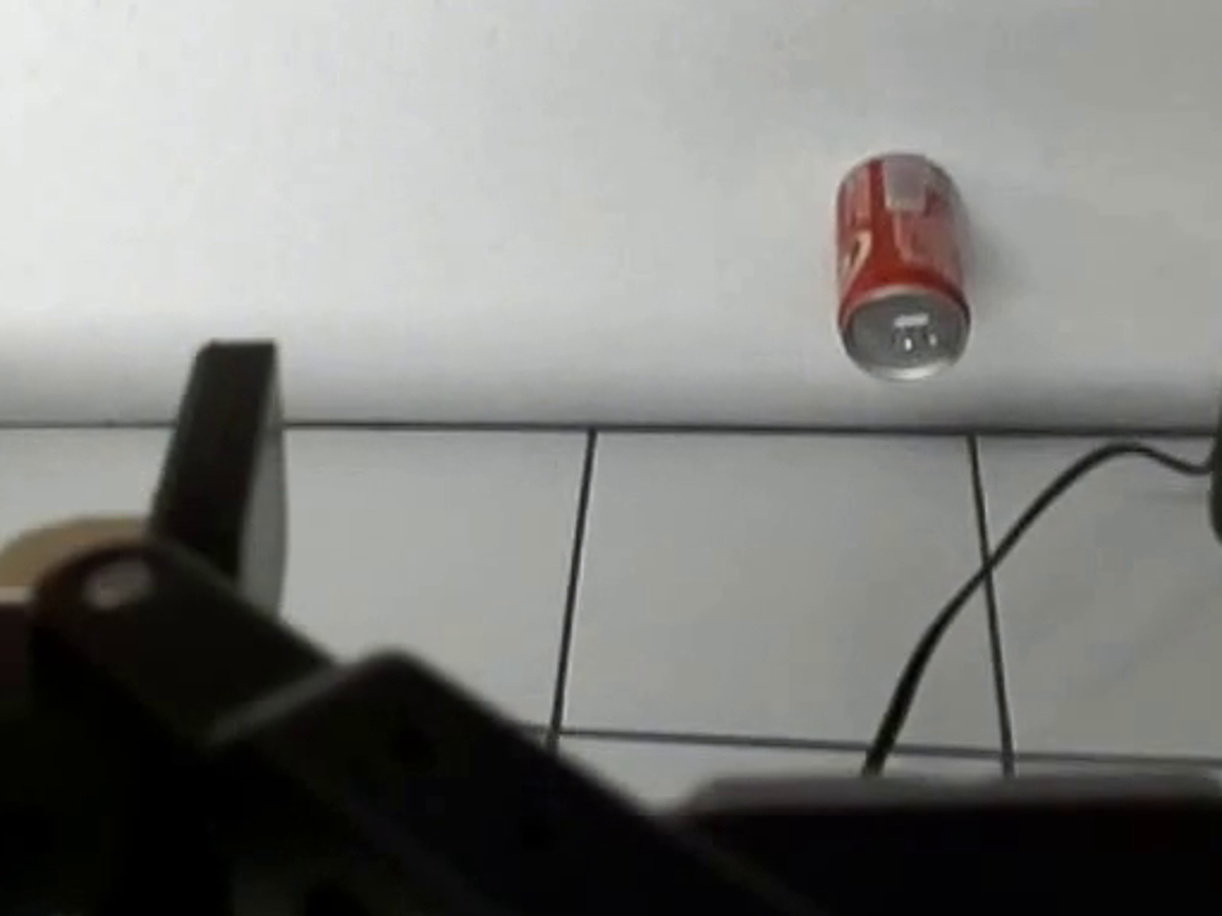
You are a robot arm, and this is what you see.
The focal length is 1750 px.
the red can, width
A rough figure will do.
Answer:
Approx. 6 cm
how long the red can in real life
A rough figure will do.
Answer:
Approx. 11 cm
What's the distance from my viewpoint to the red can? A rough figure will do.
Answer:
Approx. 77 cm
